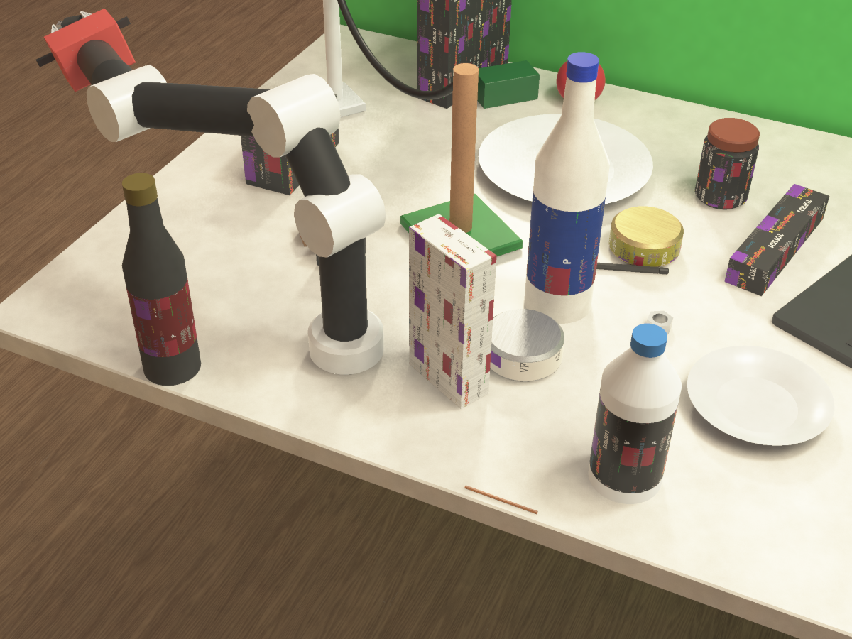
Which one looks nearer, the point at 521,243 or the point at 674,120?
the point at 521,243

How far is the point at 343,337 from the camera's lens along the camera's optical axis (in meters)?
1.179

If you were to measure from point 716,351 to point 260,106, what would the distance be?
0.532 meters

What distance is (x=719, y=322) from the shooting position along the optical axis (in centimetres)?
126.5

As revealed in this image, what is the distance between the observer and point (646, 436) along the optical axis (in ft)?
3.297

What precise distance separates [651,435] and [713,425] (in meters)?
0.137

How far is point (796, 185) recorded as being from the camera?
4.633 ft

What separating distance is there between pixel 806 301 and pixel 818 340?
0.067 meters

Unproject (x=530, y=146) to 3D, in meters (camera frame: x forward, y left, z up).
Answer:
(1.538, -0.141, 0.233)

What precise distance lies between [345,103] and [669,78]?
0.469 meters

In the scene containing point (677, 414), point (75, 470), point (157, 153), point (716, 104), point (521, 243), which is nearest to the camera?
point (677, 414)

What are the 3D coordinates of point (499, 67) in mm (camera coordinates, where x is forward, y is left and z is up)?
(1633, -105, 360)

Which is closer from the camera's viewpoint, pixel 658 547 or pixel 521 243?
pixel 658 547

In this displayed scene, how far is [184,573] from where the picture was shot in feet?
6.301

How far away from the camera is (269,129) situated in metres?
1.070

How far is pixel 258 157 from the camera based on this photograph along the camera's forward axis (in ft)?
4.700

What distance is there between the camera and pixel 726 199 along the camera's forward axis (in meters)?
1.417

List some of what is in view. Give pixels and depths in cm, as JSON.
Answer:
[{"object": "can", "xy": [646, 236], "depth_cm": 132.9}]
